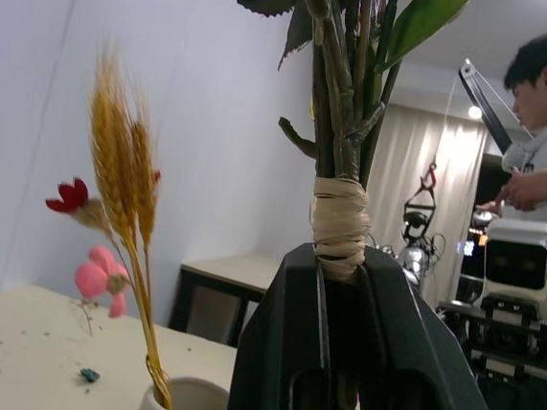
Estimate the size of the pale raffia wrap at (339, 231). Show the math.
True size ≈ 2.1 cm
Edge pixels: (338, 279), (342, 178)
Apparent size = √((342 − 338)² + (279 − 178)²) = 101 px
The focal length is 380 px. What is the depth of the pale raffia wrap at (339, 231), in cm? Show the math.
Distance from the camera = focal length × true size ÷ apparent size = 380 × 2.1 ÷ 101 = 7.9 cm
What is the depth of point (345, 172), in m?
0.079
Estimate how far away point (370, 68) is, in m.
0.079
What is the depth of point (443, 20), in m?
0.079
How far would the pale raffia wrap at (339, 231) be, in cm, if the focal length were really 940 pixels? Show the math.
Distance from the camera = focal length × true size ÷ apparent size = 940 × 2.1 ÷ 101 = 19.5 cm
